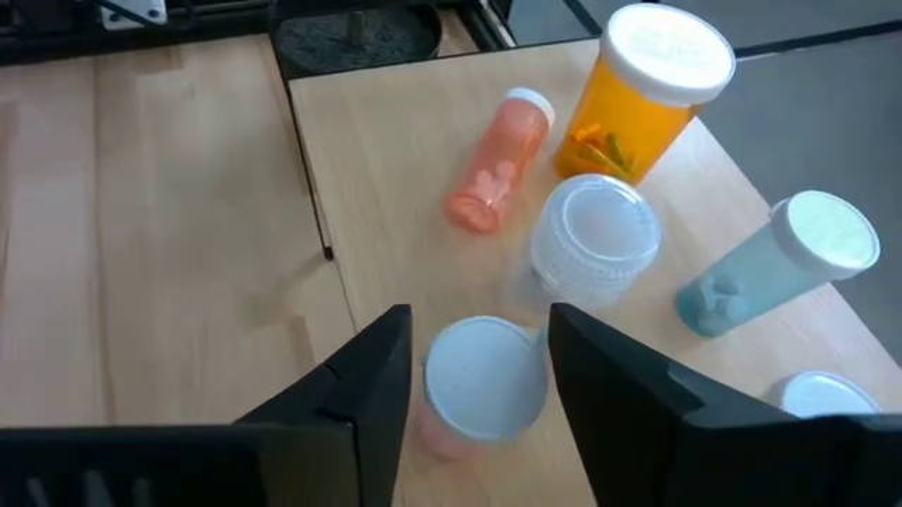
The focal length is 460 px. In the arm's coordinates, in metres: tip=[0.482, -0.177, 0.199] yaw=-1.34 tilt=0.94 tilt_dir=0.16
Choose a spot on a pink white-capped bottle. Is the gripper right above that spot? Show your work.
Pink white-capped bottle: pixel (482, 392)
Spot straight below the gripper: (492, 326)
Error right in the image ≈ -0.004 m
Error up in the image ≈ -0.018 m
Image right, in the arm's axes = (cos(yaw), sin(yaw)) = (cos(-1.34), sin(-1.34)) = (0.229, -0.973)
Image up, in the arm's axes = (-sin(yaw), cos(yaw)) = (0.973, 0.229)
Move = error right · image right + error up · image up = -0.004 · (0.229, -0.973) + (-0.018) · (0.973, 0.229) = (-0.018, 0.000) m
Goal = tip + move = (0.482, -0.177) + (-0.018, 0.000) = (0.464, -0.177) m
Length of the move = √((-0.018)² + 0.000²) = 0.018 m
Lined up (within 0.02 m)? 0.018 < 0.02, so yes
